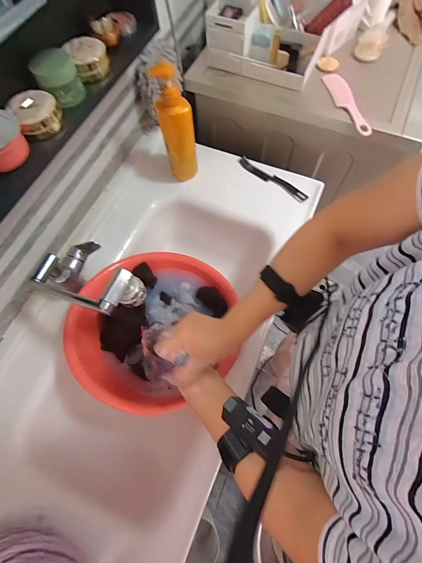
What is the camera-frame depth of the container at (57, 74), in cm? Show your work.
Edges: (42, 50), (76, 106)
Physical size parallel to the image plane ~ 9.9 cm
Apparent size = sqrt((76 - 42)**2 + (106 - 50)**2) = 66 px
Focal length ~ 280 px
Distance = focal length * physical size / apparent size = 280 * 9.9 / 66 = 42.0 cm
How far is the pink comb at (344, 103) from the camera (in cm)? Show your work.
Edges: (330, 73), (363, 136)
Physical size parallel to the image plane ~ 16.5 cm
Apparent size = sqrt((363 - 330)**2 + (136 - 73)**2) = 71 px
Distance = focal length * physical size / apparent size = 280 * 16.5 / 71 = 65.1 cm
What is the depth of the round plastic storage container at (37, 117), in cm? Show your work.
Edges: (6, 109), (61, 109)
Physical size parallel to the image plane ~ 8.4 cm
Apparent size = 61 - 6 = 55 px
Distance = focal length * physical size / apparent size = 280 * 8.4 / 55 = 42.8 cm
